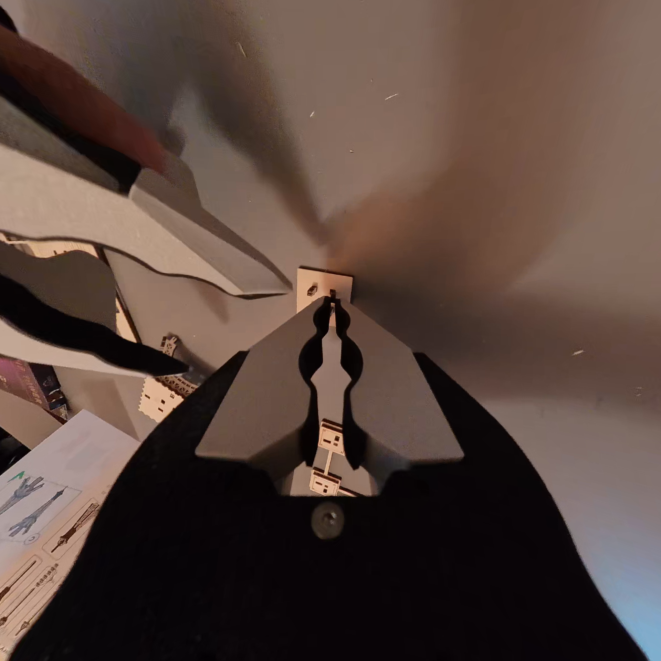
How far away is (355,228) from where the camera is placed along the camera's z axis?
140mm

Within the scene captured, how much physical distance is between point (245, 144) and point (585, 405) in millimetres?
220

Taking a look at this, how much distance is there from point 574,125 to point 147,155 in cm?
15.2

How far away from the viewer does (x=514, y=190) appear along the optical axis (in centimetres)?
11.4

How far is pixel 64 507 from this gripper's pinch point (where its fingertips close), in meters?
0.332

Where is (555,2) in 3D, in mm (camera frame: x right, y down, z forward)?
(73, -106, 90)

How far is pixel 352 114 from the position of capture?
11.9cm

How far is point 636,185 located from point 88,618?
0.614 ft

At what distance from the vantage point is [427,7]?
0.323ft

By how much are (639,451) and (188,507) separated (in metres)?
0.215

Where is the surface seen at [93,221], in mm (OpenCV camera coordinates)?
(-64, -29, 75)

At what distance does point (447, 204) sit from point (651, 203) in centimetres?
7.2

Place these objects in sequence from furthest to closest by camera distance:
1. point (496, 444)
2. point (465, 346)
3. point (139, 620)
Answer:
point (465, 346) → point (496, 444) → point (139, 620)

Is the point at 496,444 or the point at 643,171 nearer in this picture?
the point at 496,444

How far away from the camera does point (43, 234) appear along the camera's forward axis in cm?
7.6

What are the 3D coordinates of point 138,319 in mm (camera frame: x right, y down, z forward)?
(-151, -9, 218)

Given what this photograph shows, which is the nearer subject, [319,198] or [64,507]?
[319,198]

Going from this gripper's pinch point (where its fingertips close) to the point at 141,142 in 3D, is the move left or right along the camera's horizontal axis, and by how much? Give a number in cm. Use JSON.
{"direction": "left", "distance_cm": 6.6}

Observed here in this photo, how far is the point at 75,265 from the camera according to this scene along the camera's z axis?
0.441 feet

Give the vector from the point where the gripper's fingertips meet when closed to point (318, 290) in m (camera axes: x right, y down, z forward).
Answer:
(-0.007, -0.009, 0.006)

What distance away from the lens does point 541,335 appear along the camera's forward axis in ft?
0.448

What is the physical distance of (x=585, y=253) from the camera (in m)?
0.117

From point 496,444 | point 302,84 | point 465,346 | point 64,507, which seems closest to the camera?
point 496,444

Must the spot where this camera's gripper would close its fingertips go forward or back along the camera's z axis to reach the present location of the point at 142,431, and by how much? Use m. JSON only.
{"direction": "forward", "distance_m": 0.145}

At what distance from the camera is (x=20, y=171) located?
0.064 metres

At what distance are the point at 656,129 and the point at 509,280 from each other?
0.210 feet

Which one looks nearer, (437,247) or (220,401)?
(220,401)
